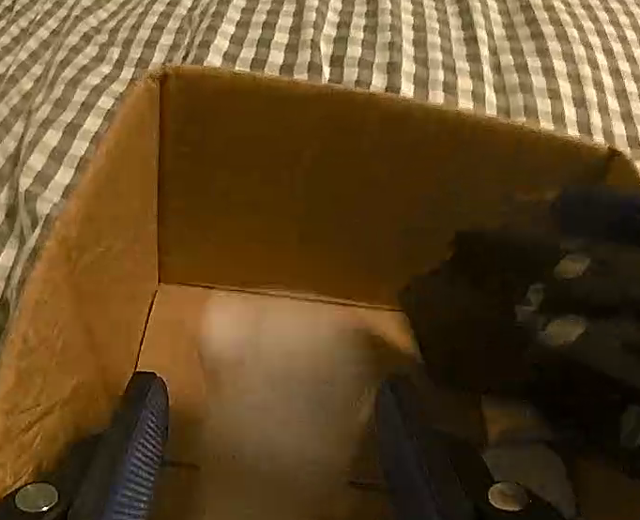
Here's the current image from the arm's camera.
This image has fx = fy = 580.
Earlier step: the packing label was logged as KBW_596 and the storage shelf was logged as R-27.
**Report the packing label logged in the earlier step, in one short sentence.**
The packing label was logged as KBW_596.

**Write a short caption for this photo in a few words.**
Gripper reaching into a cardboard box

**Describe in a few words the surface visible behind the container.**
Checkered cloth

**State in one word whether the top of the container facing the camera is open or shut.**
Open

**Checking: how far is the point at column 263, row 473 from my camera right now?**
7.9 inches, roughly.

**How far from the camera would you say point column 458, row 33 is?**
Close to 14.6 inches.

**What is the distance between the camera and the open cardboard box at column 281, row 163?**
The open cardboard box at column 281, row 163 sits about 8.3 inches away.

**Can you estimate how far the open cardboard box at column 281, row 163 is from the point at column 263, row 473?**
I'd say 4.5 inches.

